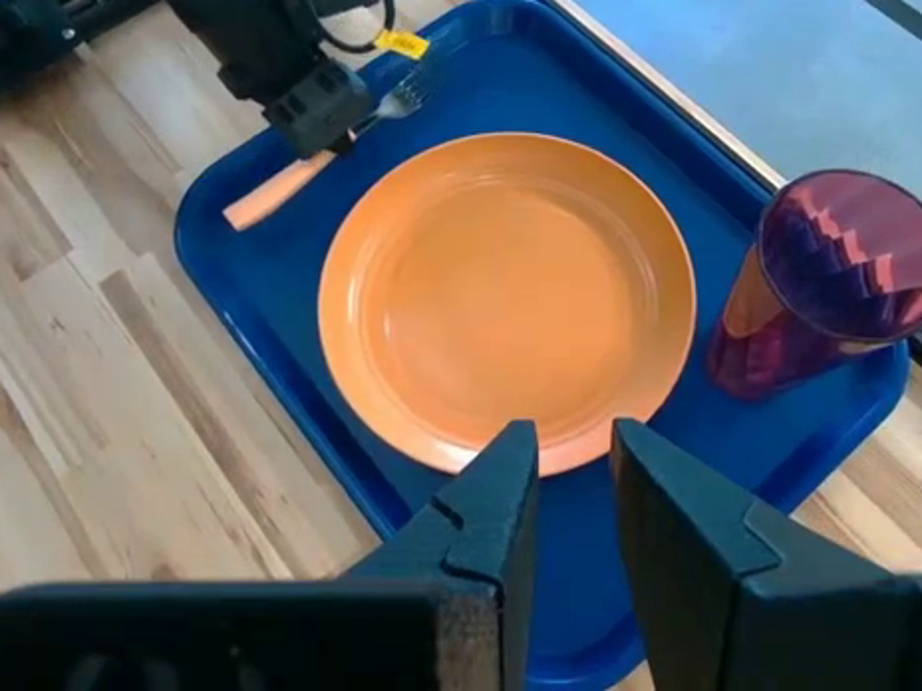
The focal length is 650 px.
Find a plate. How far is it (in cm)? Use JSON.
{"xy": [509, 292], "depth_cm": 45.8}
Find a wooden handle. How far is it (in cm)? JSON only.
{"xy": [257, 205], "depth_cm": 47.8}
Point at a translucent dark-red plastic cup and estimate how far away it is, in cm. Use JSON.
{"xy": [845, 280], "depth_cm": 29.6}
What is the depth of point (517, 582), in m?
0.070
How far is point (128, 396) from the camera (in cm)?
44.7
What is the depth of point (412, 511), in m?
0.415
